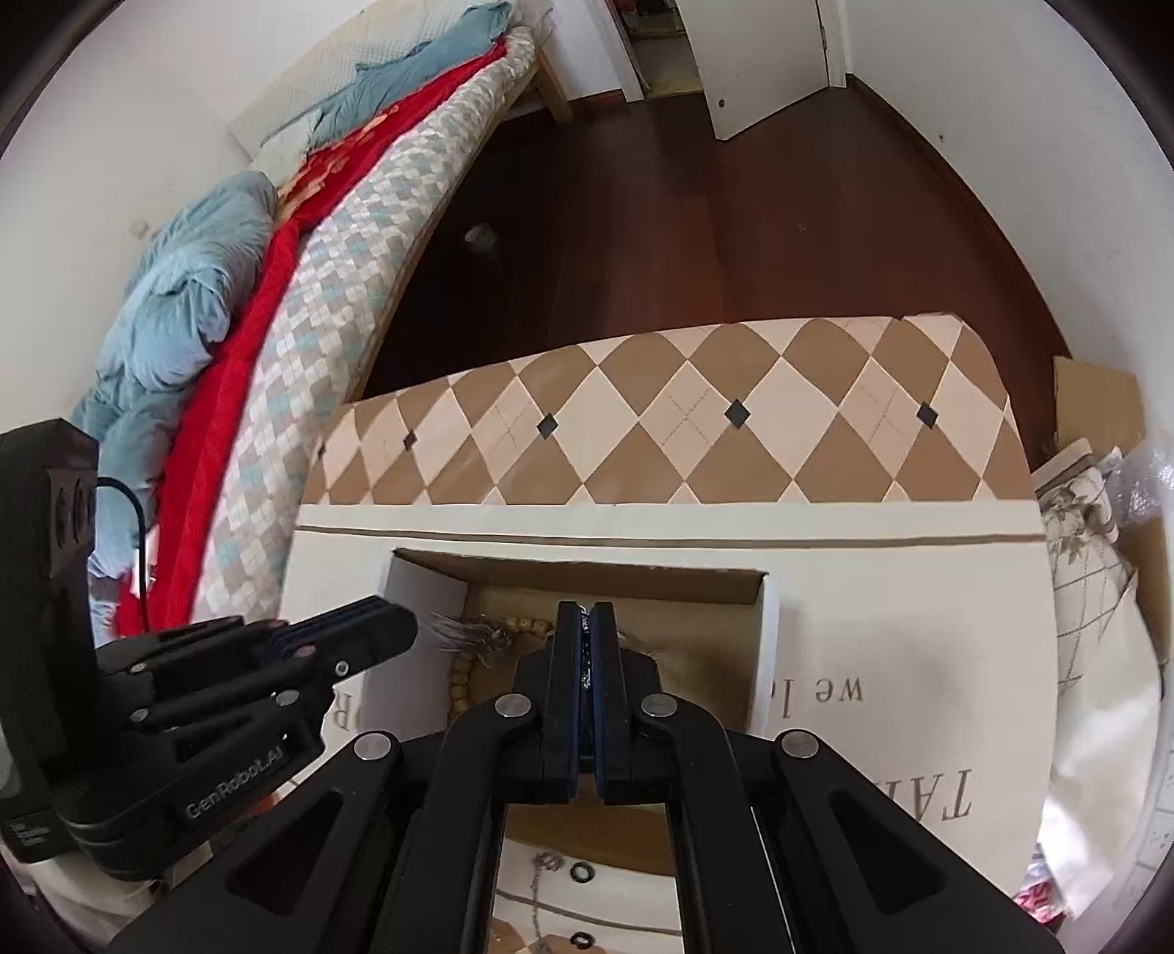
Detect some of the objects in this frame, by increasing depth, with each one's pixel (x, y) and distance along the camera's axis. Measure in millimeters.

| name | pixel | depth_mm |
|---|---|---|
| open cardboard box | [711, 634] | 213 |
| clear plastic bag | [481, 638] | 247 |
| white patterned cloth | [349, 269] | 510 |

